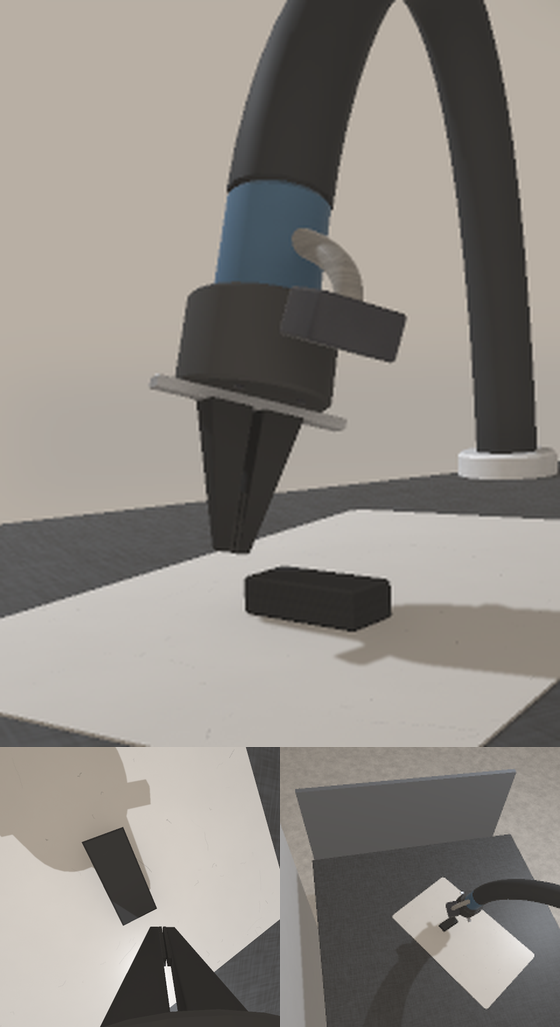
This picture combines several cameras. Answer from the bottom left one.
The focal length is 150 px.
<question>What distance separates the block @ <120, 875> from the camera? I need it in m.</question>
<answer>Close to 0.102 m.</answer>
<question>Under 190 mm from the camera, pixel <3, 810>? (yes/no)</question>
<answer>yes</answer>
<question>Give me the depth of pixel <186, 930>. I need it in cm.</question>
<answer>Maybe 14.0 cm.</answer>
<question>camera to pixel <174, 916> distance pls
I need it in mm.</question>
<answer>I'd say 136 mm.</answer>
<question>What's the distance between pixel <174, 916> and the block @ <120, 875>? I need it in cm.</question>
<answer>Somewhere around 6.7 cm.</answer>
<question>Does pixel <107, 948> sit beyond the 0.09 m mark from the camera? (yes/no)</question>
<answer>yes</answer>
